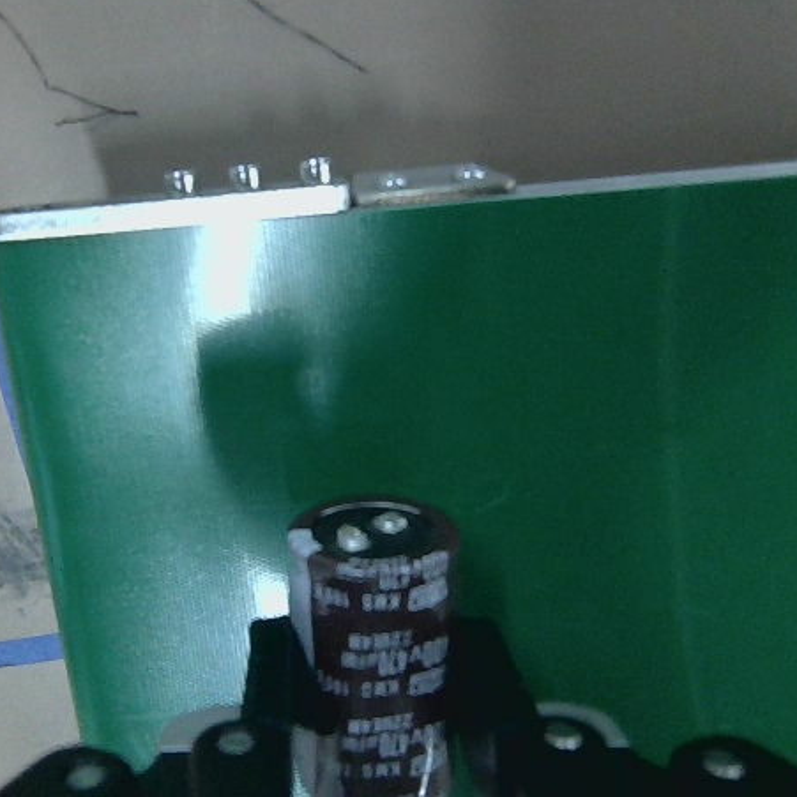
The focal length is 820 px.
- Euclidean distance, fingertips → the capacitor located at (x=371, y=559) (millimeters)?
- roughly 35 millimeters
